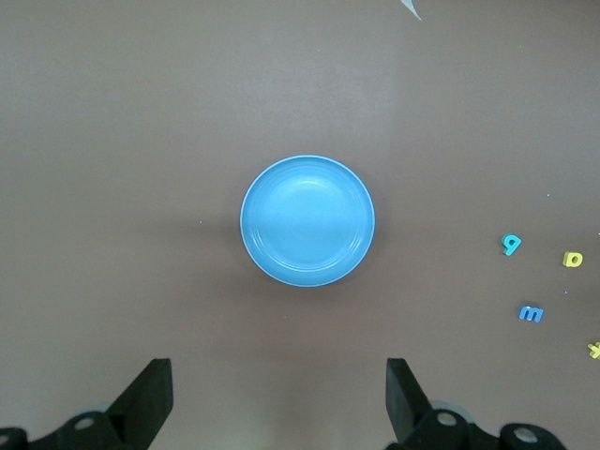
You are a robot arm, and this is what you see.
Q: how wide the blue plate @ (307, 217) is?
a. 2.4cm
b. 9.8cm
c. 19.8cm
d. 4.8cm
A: c
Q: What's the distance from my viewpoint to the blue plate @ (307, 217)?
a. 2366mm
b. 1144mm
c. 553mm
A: c
